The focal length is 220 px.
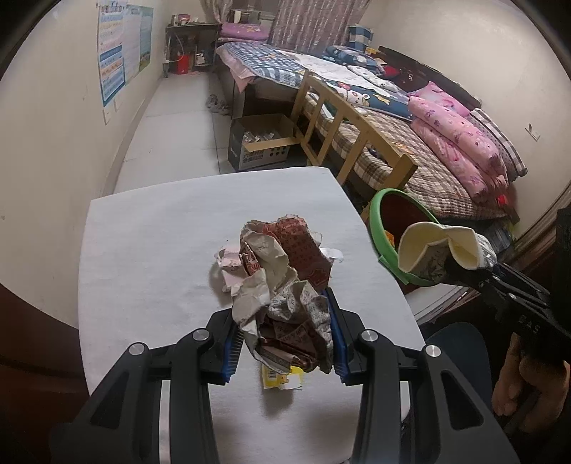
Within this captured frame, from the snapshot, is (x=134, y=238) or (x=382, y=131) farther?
(x=382, y=131)

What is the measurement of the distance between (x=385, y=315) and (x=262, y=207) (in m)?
0.288

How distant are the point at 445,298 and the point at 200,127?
1.849 meters

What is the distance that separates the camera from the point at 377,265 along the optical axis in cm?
38.0

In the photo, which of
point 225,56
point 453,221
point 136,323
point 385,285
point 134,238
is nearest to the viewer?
point 136,323

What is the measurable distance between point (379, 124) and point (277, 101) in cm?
55.7

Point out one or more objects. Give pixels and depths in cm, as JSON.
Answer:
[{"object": "yellow wrapper", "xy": [282, 380], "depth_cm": 20.5}, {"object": "cup", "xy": [435, 250], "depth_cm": 14.2}, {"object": "white table", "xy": [150, 257], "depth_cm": 28.9}]

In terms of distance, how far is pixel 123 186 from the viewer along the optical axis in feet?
2.872

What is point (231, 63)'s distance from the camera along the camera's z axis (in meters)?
1.122

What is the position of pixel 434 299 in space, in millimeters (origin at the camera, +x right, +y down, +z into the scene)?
(778, 306, 929)

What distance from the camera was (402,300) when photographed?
35.0 cm

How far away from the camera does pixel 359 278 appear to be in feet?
1.169

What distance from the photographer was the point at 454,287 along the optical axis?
1011 mm

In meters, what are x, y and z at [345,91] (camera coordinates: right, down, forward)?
(0.349, -0.877, 1.045)

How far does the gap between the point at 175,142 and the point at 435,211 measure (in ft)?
4.585

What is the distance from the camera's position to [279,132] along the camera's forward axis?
1090mm

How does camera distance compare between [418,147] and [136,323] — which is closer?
[136,323]

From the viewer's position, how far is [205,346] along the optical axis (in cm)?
6.6
